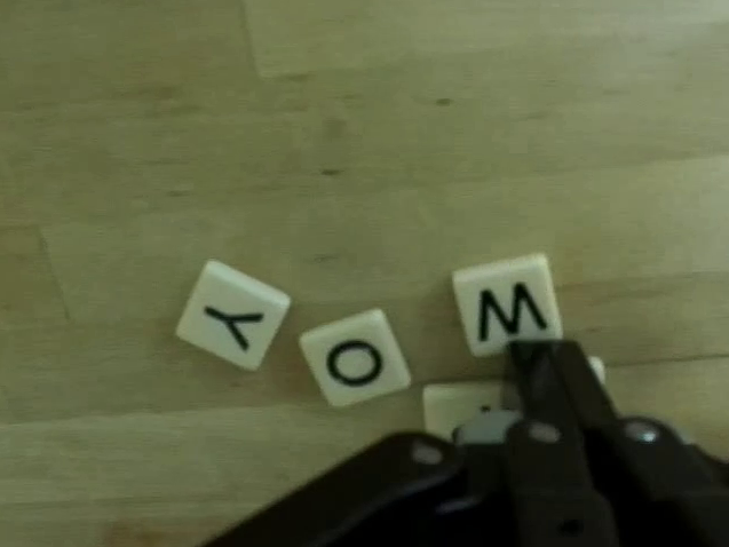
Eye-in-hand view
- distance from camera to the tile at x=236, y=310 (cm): 17
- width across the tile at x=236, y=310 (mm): 18
